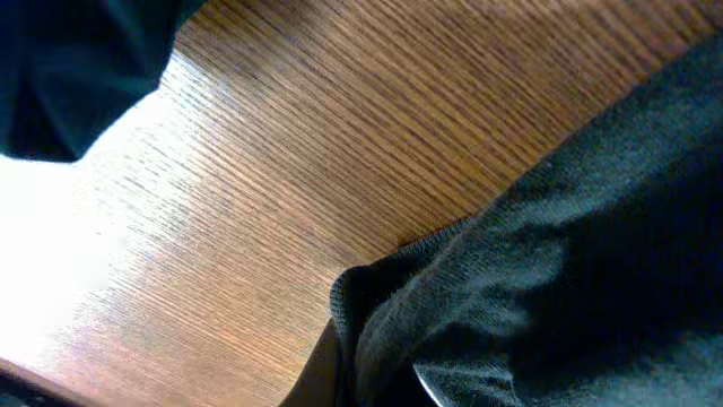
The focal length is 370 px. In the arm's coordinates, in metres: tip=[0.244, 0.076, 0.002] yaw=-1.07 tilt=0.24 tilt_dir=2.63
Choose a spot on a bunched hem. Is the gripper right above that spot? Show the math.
Bunched hem: pixel (452, 295)
Where the gripper would land: (367, 303)
Error right in the image ≈ 0.022 m
Error up in the image ≈ 0.013 m
Image right, in the arm's axes = (cos(yaw), sin(yaw)) = (cos(-1.07), sin(-1.07)) = (0.480, -0.877)
Image up, in the arm's axes = (-sin(yaw), cos(yaw)) = (0.877, 0.480)
Move = error right · image right + error up · image up = 0.022 · (0.480, -0.877) + 0.013 · (0.877, 0.480) = (0.022, -0.013) m
Target = tip + move = (0.244, 0.076) + (0.022, -0.013) = (0.266, 0.063) m
Length of the move = √(0.022² + (-0.013)²) = 0.026 m
Lined up (within 0.02 m)? 0.026 ≥ 0.02, so no
